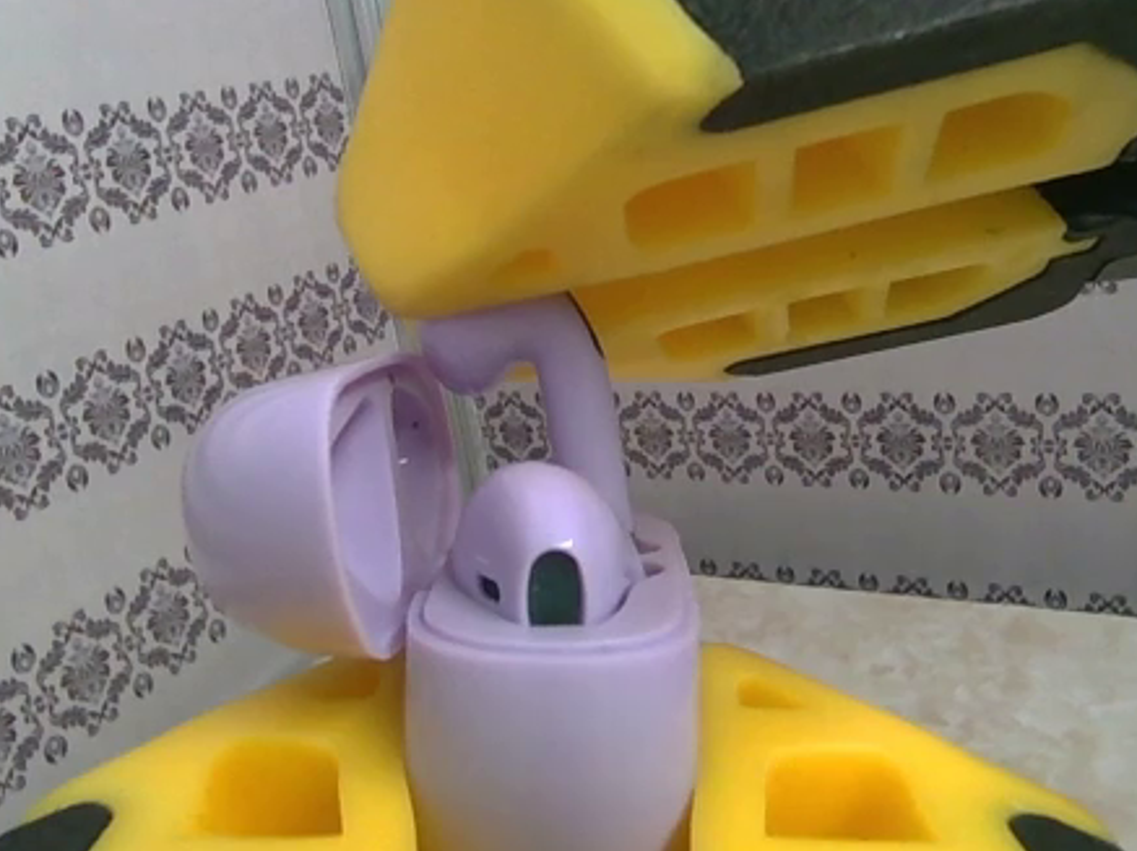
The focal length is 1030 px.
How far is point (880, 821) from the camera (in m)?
0.067
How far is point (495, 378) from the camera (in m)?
0.094
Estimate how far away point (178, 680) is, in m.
0.622
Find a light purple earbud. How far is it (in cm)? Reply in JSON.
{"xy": [563, 399], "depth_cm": 8.9}
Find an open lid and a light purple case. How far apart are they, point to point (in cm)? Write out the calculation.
Open lid: at (308, 529), depth ~ 6.6 cm
Light purple case: at (529, 737), depth ~ 6.1 cm
Gap in the image plane ~ 1.8 cm
Depth gap = 6.6 - 6.1 = 0.5 cm
Total distance = sqrt(gap in the image plane**2 + depth gap**2) = sqrt(1.8**2 + 0.5**2) = 1.9 cm
